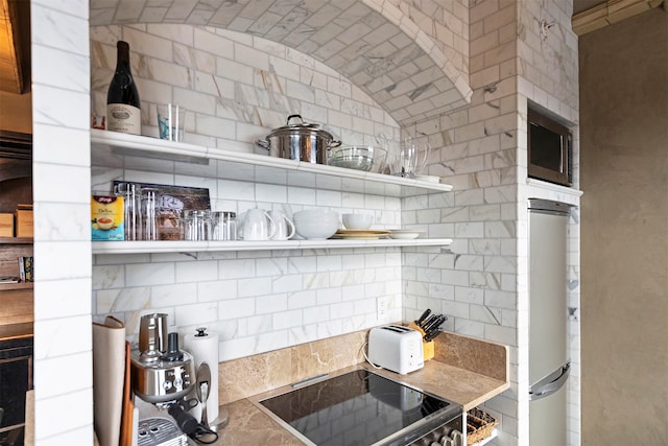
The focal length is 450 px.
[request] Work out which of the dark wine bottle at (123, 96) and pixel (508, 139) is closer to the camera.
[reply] dark wine bottle at (123, 96)
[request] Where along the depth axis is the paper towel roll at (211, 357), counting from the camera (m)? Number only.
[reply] 1.50
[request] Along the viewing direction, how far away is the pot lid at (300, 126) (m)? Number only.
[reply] 1.56
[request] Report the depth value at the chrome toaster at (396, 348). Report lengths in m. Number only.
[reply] 1.98
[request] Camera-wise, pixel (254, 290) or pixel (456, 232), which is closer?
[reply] pixel (254, 290)
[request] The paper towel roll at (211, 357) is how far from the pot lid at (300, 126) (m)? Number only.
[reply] 0.84
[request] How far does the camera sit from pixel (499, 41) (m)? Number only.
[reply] 1.99
